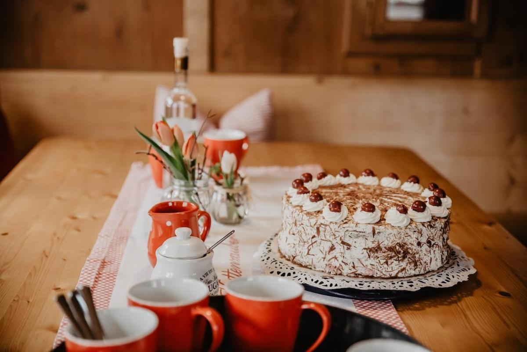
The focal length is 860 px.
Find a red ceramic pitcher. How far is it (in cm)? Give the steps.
Pixel: (173, 221)
Edge pixels: (148, 237), (206, 211)
Apparent size = √((206 - 148)² + (237 - 211)²) = 64 px
Actual size ≈ 10.1 cm
Depth = focal length × actual size / apparent size = 860 × 10.1 / 64 = 135.7 cm
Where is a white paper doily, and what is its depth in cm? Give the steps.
Pixel: (340, 282)
Edge pixels: (263, 266), (474, 272)
Apparent size = √((474 - 263)² + (272 - 266)²) = 211 px
Actual size ≈ 33.4 cm
Depth = focal length × actual size / apparent size = 860 × 33.4 / 211 = 136.1 cm
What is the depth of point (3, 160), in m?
2.57
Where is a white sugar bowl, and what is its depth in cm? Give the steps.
Pixel: (186, 259)
Edge pixels: (160, 246), (217, 277)
Apparent size = √((217 - 160)² + (277 - 246)²) = 65 px
Actual size ≈ 9.2 cm
Depth = focal length × actual size / apparent size = 860 × 9.2 / 65 = 121.7 cm
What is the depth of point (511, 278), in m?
1.42
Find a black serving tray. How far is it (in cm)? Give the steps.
Pixel: (369, 293)
Edge pixels: (305, 290), (442, 288)
Apparent size = √((442 - 305)² + (290 - 288)²) = 137 px
Actual size ≈ 20.6 cm
Depth = focal length × actual size / apparent size = 860 × 20.6 / 137 = 129.3 cm
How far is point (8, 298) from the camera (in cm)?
131.0
